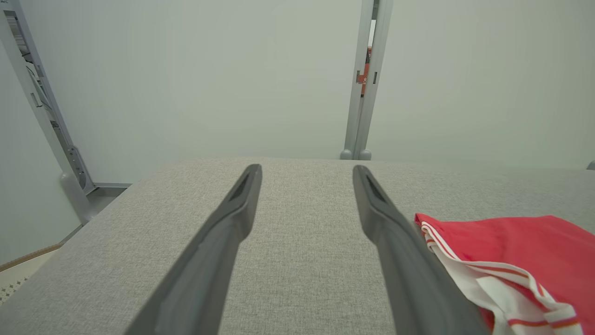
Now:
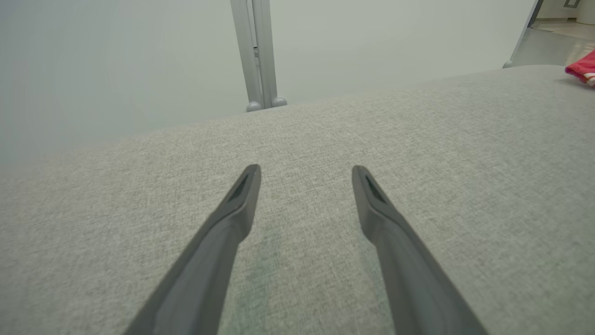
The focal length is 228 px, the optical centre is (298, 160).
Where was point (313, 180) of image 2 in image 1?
[395, 202]
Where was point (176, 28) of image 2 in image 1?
[313, 95]
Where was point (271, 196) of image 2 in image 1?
hidden
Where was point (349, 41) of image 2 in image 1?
[432, 120]
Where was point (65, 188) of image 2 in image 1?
[280, 177]
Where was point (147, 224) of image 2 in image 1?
[324, 199]
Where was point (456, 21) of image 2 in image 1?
[537, 117]
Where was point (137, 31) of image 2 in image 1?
[290, 93]
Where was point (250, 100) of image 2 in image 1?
[345, 148]
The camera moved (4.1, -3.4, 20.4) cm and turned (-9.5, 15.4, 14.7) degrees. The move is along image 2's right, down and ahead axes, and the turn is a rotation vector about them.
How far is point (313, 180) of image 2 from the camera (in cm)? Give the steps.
Match in image 1: (395, 202)
Lens distortion: small
With the camera's turn undone = (395, 202) rotated by (9.5, -15.4, -14.7) degrees = (331, 146)
Shift in y = 146 - 180 = -34 px
Pixels from centre = 146 - 160 = -14 px
Depth = (focal length * move down - pixels from centre * move ahead) / shift = (228 * (-3.4) - (-14) * 20.4) / (-34) = (-775.2 - (-285.6)) / (-34) = -489.6 / (-34) = 14.4 cm
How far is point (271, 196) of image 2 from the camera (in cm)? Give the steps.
Match in image 1: hidden, so can't triangulate
Estimated depth ≈ 13.9 cm
